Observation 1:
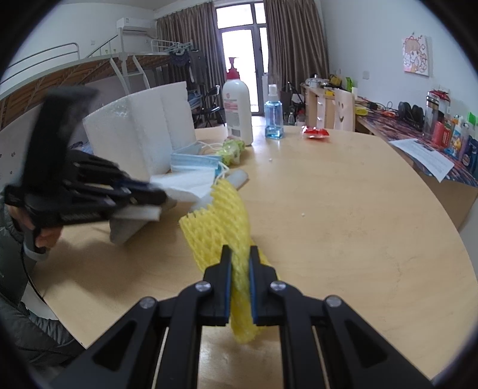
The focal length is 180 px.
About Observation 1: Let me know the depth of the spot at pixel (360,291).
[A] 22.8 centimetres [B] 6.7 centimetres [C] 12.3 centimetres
[C]

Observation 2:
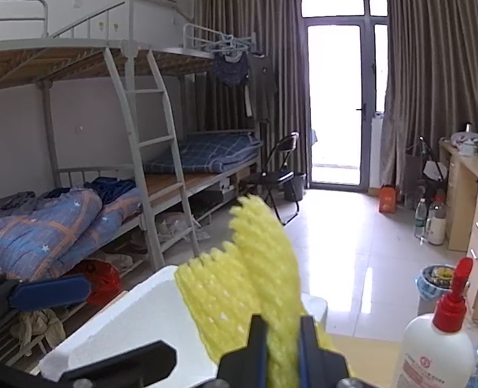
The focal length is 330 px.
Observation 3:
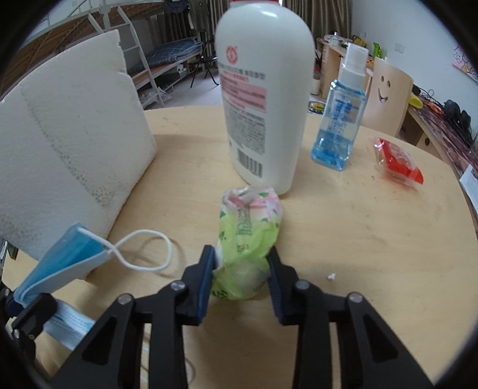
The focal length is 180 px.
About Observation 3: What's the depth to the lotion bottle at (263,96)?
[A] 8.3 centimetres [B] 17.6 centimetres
[A]

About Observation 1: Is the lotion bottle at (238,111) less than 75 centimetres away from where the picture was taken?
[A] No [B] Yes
[B]

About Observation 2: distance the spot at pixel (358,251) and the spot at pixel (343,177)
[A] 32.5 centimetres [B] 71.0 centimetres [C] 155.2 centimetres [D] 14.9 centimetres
[C]

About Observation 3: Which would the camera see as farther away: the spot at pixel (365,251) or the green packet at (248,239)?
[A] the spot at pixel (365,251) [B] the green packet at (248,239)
[A]

